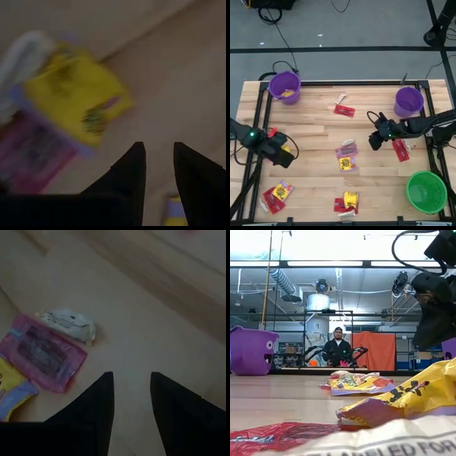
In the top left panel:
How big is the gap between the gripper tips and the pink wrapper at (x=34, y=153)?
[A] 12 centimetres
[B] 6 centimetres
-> A
